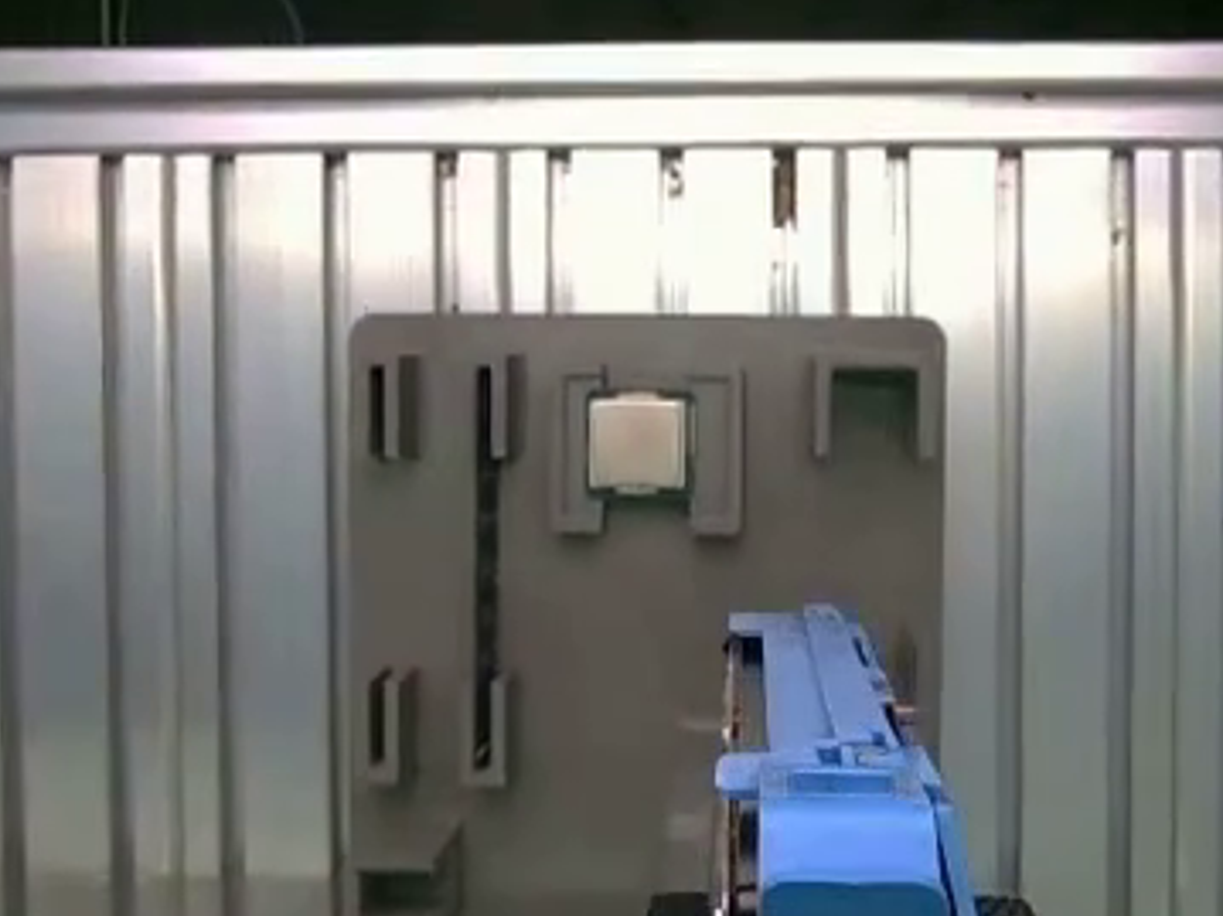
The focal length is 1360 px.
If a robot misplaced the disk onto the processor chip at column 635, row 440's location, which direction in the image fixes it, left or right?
Right.
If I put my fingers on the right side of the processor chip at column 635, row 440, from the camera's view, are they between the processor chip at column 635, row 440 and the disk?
Yes.
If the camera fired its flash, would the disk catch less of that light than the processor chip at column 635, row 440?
No.
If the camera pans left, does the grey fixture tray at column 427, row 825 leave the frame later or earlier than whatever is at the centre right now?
Later.
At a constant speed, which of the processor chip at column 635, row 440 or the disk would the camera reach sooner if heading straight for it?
The disk.
